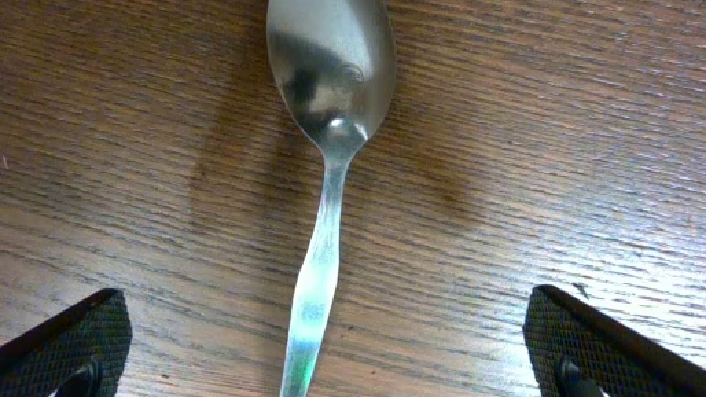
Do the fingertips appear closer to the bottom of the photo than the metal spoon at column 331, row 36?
yes
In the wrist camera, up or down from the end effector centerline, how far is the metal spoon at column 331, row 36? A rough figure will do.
54 millimeters up
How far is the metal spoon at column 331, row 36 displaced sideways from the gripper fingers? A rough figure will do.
1 millimeter to the right
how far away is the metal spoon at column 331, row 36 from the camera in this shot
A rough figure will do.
88 millimeters
